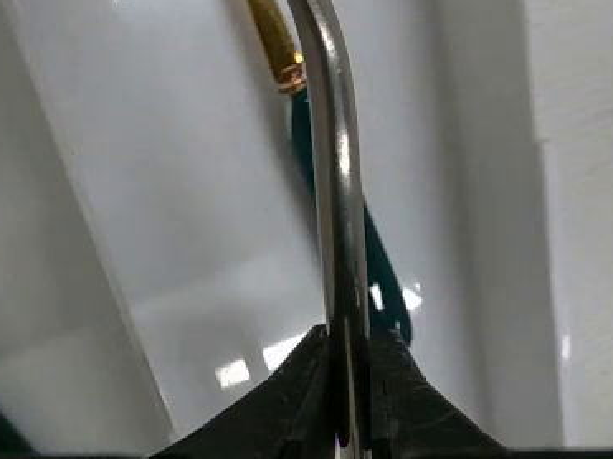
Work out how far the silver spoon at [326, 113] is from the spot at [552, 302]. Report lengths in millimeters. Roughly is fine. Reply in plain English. Straight line: 130 millimeters.
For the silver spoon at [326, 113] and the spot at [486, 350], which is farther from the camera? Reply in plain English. The spot at [486, 350] is farther.
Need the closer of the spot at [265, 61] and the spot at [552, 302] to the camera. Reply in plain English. Going with the spot at [265, 61].
